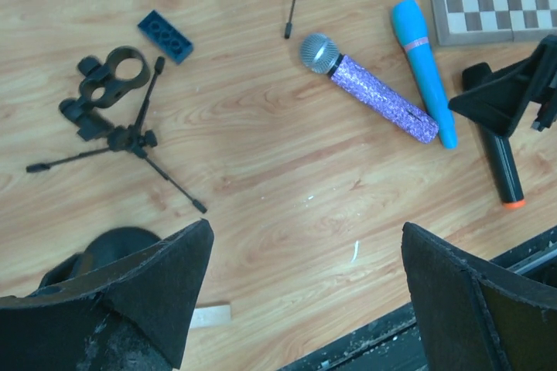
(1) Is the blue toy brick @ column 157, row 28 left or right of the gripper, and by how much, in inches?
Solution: Left: 8in
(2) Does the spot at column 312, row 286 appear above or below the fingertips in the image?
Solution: Below
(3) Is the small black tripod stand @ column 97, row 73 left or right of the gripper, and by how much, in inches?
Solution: Left: 6in
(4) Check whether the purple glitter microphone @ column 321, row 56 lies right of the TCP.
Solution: Yes
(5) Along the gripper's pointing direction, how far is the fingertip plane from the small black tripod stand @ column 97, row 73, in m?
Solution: 0.15m
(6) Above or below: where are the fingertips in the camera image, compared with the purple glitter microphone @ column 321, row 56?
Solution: Below
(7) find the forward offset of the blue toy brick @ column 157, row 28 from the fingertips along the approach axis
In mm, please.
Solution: 356mm
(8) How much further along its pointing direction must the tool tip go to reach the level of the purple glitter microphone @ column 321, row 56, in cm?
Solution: 35cm
